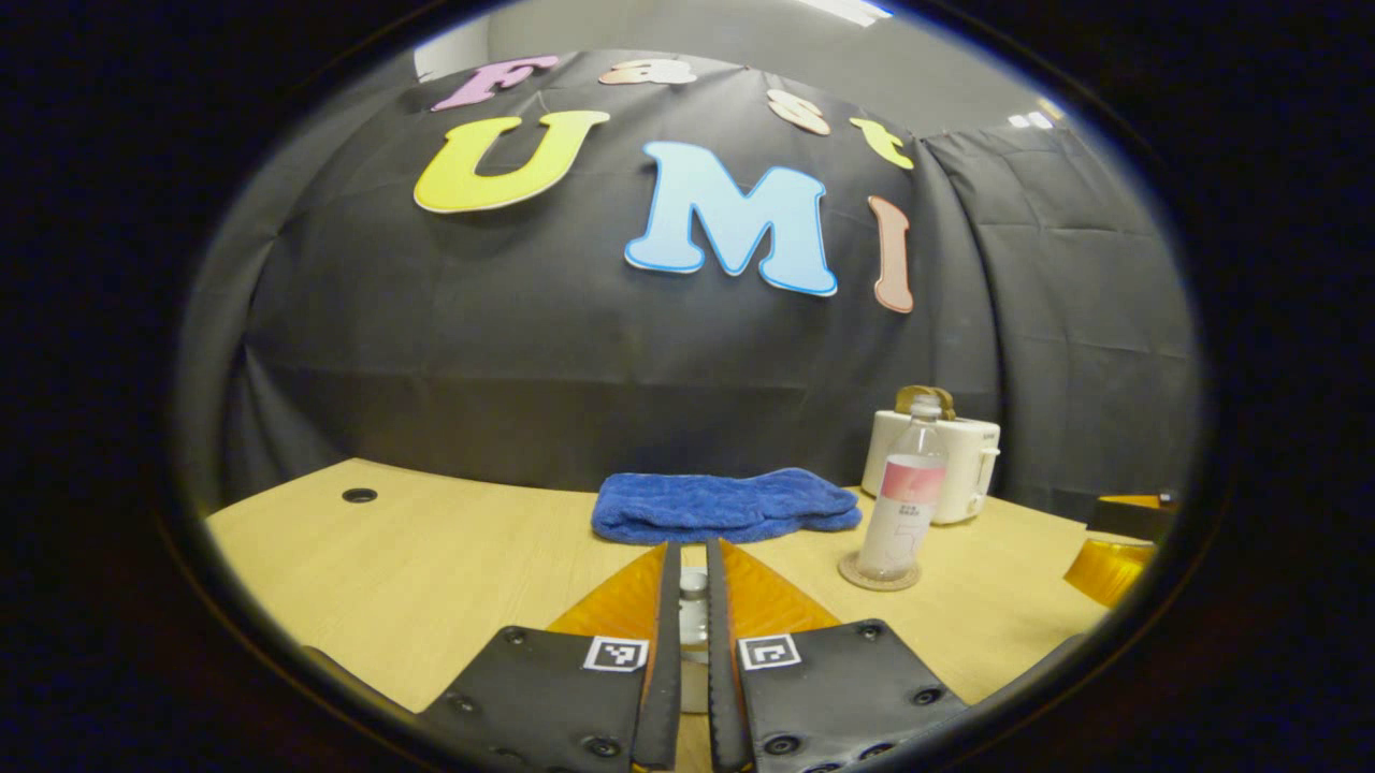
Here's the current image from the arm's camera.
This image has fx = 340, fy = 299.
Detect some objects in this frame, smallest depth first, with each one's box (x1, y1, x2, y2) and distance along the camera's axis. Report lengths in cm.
1. clear plastic bottle: [856, 395, 947, 581], 24.5 cm
2. blue towel: [592, 468, 862, 544], 36.9 cm
3. blue letter M: [625, 142, 838, 296], 49.9 cm
4. orange letter I: [868, 195, 914, 313], 59.2 cm

